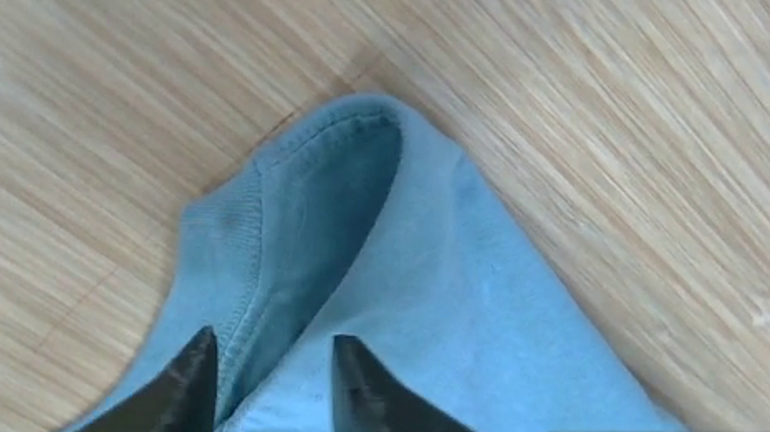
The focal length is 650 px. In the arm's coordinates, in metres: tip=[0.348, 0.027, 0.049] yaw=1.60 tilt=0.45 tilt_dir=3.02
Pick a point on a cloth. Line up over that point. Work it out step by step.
Cloth: at (424, 282)
Going straight down, the gripper lands at: (271, 291)
Gap right in the image ≈ 0.041 m
Gap up in the image ≈ 0.003 m
Image right, in the arm's axes = (cos(yaw), sin(yaw)) = (cos(1.60), sin(1.60)) = (-0.029, 1.000)
Image up, in the arm's axes = (-sin(yaw), cos(yaw)) = (-1.000, -0.029)
Move = gap right × image right + gap up × image up = 0.041 × (-0.029, 1.000) + 0.003 × (-1.000, -0.029) = (-0.004, 0.041) m
Target = tip + move = (0.348, 0.027) + (-0.004, 0.041) = (0.344, 0.068) m
Length of the move = √((-0.004)² + 0.041²) = 0.041 m
Lined up before moving (within 0.02 m)? 0.041 ≥ 0.02, so no
